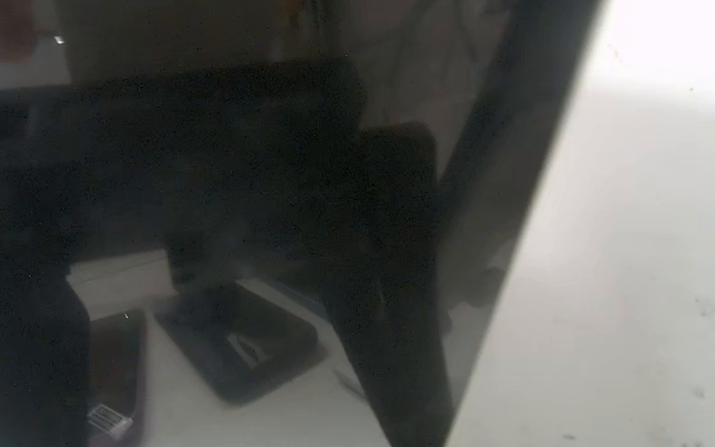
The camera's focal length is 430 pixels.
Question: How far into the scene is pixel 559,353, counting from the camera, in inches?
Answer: About 7.0 inches.

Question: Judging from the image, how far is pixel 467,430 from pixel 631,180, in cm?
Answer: Somewhere around 12.4 centimetres.

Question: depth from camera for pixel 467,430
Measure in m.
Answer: The camera is 0.162 metres from pixel 467,430.

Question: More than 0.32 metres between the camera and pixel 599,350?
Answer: no

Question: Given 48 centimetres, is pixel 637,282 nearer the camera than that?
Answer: yes

